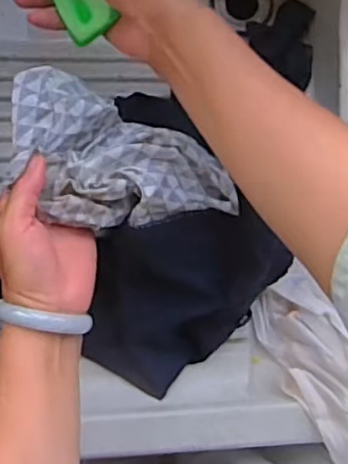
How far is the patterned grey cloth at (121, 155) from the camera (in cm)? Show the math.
Endpoints: (12, 90), (239, 211)
Physical size ≈ 19.2 cm
Size in pixels = sqrt((239 - 12)^2 + (211 - 90)^2) = 257 px
Focal length ≈ 660 px
Depth = focal length * physical size / size in pixels = 660 * 19.2 / 257 = 49.3 cm
